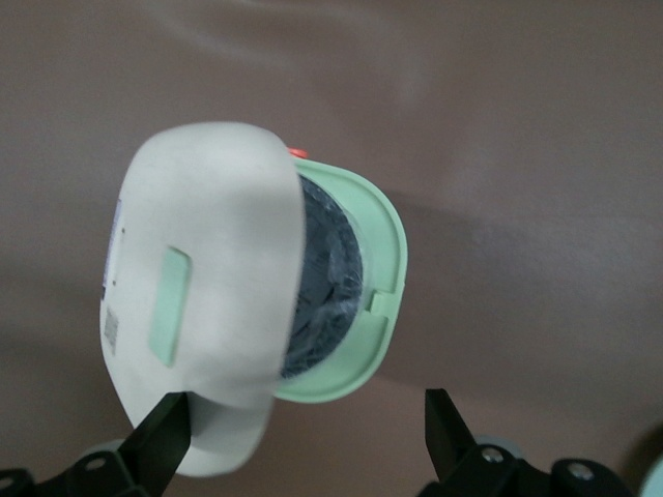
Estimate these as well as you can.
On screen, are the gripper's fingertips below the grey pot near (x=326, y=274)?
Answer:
Yes.
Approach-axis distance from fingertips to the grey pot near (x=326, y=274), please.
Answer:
0.064m.
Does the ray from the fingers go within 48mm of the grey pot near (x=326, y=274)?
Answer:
Yes.
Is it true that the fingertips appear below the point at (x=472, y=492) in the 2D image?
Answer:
No.
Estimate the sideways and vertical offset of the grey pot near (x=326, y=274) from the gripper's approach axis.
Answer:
Right: 0.004m and up: 0.032m.
